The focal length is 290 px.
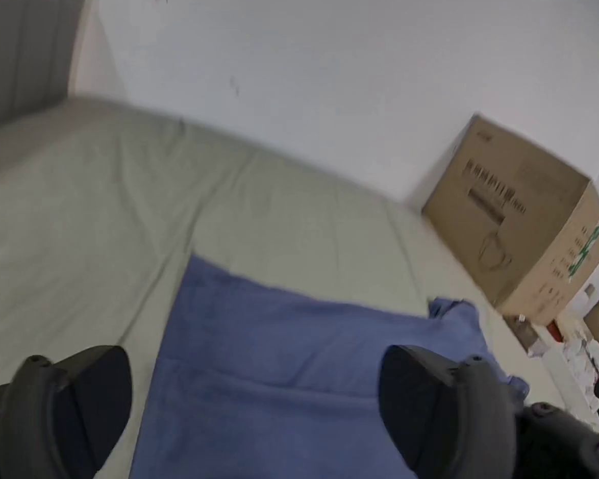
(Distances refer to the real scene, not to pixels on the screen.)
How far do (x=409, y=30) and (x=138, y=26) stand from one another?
0.94 m

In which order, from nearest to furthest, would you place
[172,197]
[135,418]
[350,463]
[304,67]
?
[135,418], [350,463], [172,197], [304,67]

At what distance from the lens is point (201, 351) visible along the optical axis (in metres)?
0.30

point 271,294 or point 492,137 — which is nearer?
point 271,294

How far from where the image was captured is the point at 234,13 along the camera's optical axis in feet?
2.35

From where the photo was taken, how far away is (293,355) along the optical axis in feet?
1.15

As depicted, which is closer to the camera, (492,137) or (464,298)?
(464,298)

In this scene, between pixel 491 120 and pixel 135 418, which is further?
pixel 491 120

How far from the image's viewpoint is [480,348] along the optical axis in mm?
538

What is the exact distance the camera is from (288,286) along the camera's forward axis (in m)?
0.45

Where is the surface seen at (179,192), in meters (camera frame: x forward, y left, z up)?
(0.524, 0.231, 0.092)

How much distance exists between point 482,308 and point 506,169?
0.50 m

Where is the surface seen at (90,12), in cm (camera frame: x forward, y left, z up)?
(58.7, 67.0, 76.9)

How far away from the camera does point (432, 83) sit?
939 mm

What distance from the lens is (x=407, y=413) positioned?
0.272 ft

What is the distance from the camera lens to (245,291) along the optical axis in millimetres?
399

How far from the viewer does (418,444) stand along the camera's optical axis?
0.07 metres

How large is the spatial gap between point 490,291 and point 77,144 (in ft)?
4.01

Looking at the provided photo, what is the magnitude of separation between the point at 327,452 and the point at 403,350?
0.827 feet

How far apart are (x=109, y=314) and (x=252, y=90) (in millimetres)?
850

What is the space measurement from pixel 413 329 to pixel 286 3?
96.3cm

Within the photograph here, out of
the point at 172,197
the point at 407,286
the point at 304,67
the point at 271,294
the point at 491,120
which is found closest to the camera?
the point at 271,294

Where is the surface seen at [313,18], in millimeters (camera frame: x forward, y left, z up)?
(762, -72, 709)
